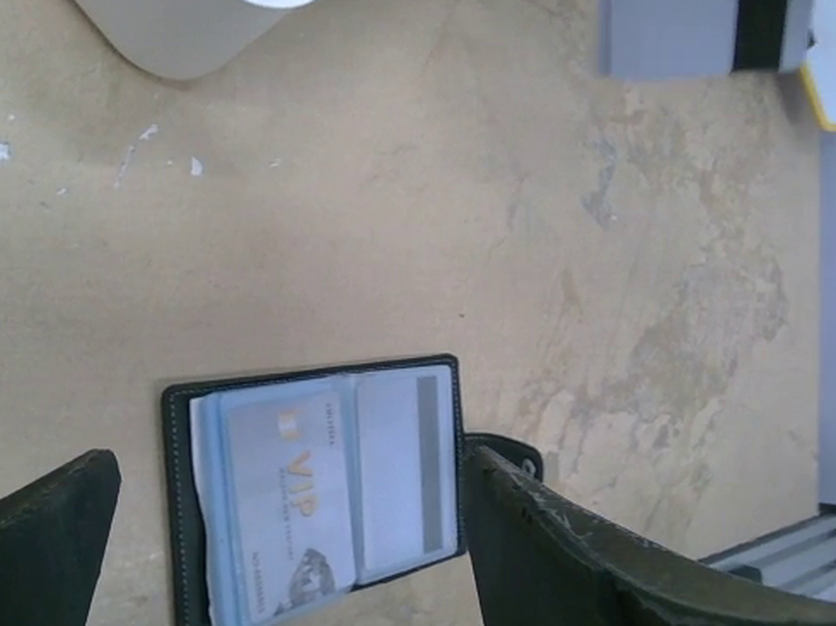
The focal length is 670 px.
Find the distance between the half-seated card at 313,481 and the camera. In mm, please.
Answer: about 279 millimetres
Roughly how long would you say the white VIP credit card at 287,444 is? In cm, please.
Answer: about 8.5 centimetres
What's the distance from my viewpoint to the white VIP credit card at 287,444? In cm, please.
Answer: about 27.1 centimetres
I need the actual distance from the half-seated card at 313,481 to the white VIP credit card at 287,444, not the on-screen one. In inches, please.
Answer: about 0.8 inches
